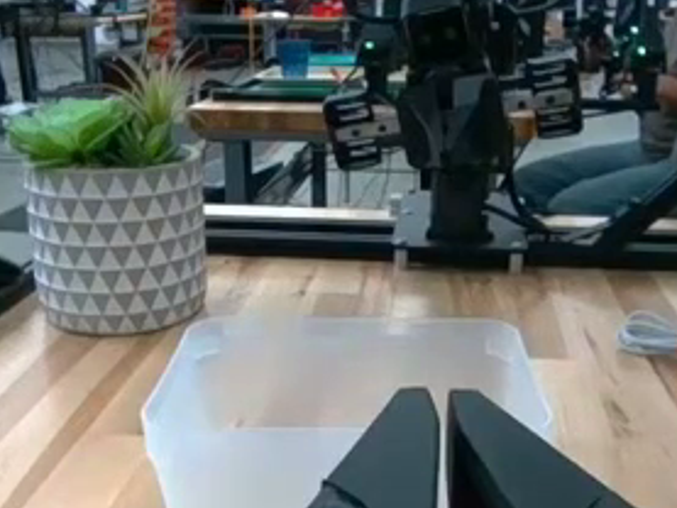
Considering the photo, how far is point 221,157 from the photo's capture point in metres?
2.061

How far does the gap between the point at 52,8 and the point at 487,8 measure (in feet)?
15.151

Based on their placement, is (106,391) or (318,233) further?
(318,233)

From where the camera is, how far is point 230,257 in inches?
30.77

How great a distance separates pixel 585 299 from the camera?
66.9cm

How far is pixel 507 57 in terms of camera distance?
597mm

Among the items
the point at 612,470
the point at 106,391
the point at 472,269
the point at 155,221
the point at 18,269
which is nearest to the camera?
the point at 612,470

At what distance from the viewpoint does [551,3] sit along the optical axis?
0.576m

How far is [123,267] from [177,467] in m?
0.260

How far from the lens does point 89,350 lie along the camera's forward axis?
1.917ft

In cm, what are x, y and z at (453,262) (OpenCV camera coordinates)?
(10.9, 0.9, 74.1)

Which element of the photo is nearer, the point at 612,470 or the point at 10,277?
the point at 612,470

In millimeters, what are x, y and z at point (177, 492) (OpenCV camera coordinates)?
(-74, 110, 363)

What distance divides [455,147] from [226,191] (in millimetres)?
1385

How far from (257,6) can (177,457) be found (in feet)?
14.139

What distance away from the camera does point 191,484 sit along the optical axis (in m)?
0.362

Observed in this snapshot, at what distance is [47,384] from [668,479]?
1.286ft

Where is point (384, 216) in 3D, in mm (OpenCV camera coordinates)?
(51, -40, 855)

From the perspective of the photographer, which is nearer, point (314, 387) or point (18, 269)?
point (314, 387)

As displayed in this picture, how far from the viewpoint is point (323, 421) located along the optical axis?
0.499 metres

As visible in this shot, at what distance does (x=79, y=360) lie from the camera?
0.566 metres

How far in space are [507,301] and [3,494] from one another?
0.414 m

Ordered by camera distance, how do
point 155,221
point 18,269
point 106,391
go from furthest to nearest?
point 18,269 > point 155,221 > point 106,391
